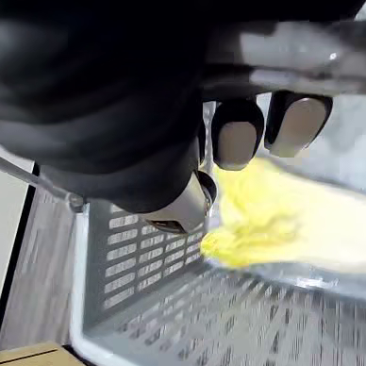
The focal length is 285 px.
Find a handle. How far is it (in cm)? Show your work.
Position in the image: (339, 53)
Endpoints: (345, 21), (349, 93)
Size in the image = sqrt((349 - 345)^2 + (93 - 21)^2) = 72 px
Physical size ≈ 1.6 cm
Distance from the camera = focal length * physical size / size in the image = 285 * 1.6 / 72 = 6.3 cm
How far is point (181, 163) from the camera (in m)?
0.08
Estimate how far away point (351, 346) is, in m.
0.22
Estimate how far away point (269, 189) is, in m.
0.32
